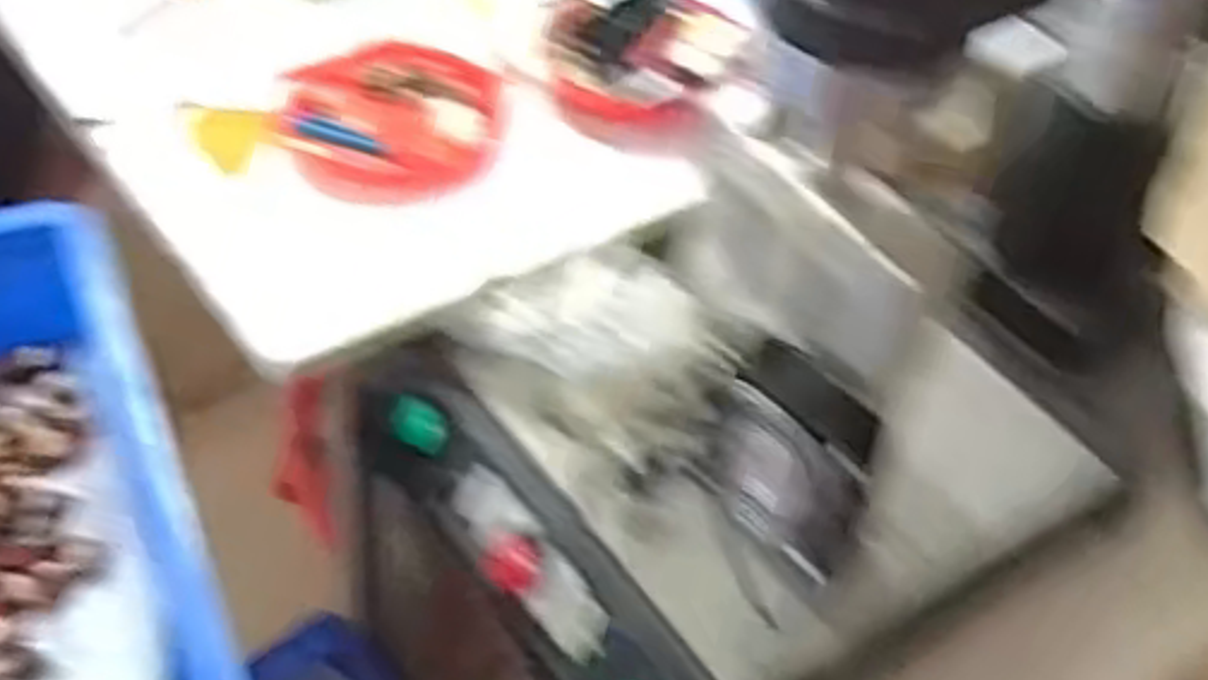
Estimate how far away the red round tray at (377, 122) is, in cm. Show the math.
Endpoints: (275, 119), (507, 119)
Physical size ≈ 17.8 cm
Apparent size = 507 - 275 = 232 px
Focal length ≈ 1360 px
Depth = focal length * physical size / apparent size = 1360 * 17.8 / 232 = 104.3 cm
